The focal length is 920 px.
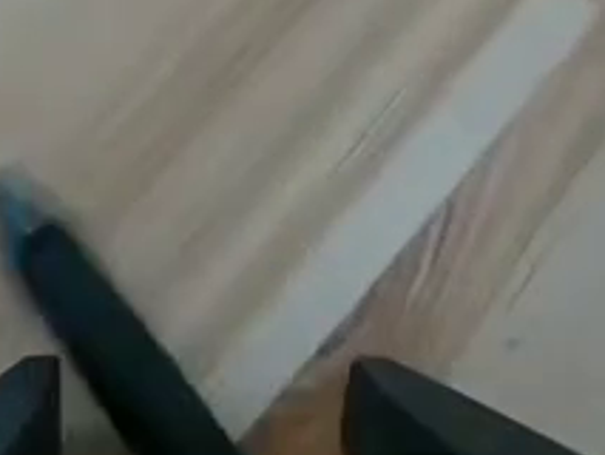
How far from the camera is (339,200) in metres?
0.128

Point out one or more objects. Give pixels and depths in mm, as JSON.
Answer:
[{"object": "black pen", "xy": [177, 450], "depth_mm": 108}]

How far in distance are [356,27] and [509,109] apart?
24mm

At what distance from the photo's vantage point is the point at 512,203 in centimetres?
13.1

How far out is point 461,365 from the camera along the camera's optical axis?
0.124 m

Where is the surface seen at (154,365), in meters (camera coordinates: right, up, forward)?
(-0.018, -0.017, 0.111)

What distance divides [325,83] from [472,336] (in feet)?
0.131

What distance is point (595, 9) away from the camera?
0.467ft

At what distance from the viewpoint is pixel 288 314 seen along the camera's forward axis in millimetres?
121

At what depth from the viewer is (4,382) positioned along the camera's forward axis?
9.2 cm

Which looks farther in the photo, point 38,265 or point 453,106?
point 453,106

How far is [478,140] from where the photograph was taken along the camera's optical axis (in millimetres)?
133

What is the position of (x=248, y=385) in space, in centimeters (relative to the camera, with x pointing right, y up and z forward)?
(-0.7, -2.0, 11.7)

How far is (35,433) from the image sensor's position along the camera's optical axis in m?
0.084

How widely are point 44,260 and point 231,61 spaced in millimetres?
40

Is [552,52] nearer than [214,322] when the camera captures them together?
No
